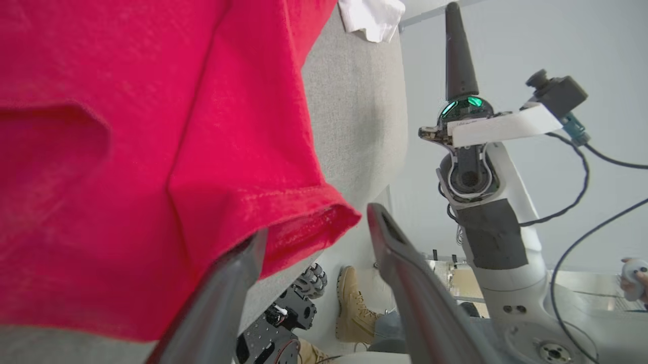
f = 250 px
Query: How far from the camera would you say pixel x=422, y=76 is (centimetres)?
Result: Approx. 109.9 cm.
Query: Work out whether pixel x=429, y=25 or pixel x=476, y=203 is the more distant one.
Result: Pixel x=429, y=25.
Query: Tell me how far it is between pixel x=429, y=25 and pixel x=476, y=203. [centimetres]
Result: Approx. 111.3 cm.
